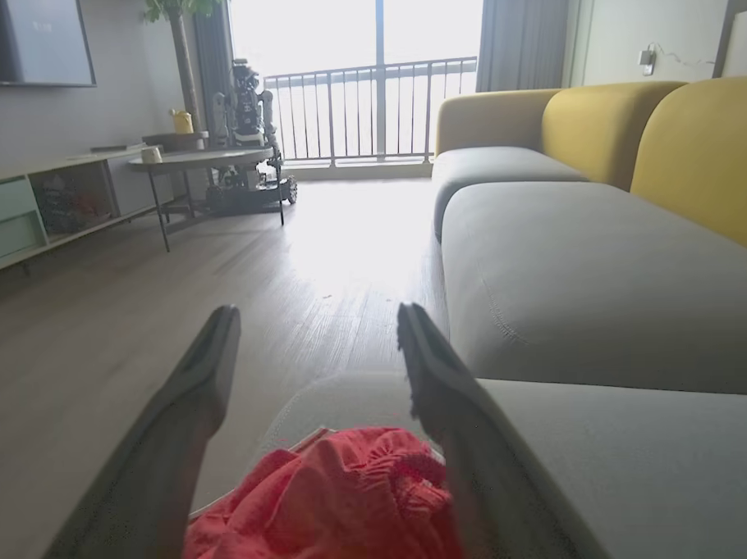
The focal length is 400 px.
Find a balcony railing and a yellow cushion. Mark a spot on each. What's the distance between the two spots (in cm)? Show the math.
Balcony railing: pixel (356, 113), depth ≈ 385.4 cm
Yellow cushion: pixel (739, 147), depth ≈ 86.7 cm
Difference across the image ≈ 143.0 cm
Depth difference = 385.4 − 86.7 = 298.7 cm
Straight-line distance = √(difference across the image² + depth difference²) = √(143.0² + 298.7²) = 331.2 cm
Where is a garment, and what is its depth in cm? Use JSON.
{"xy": [345, 498], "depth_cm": 20.2}
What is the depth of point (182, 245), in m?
2.263
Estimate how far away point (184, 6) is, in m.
2.887
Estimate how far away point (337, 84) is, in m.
3.797
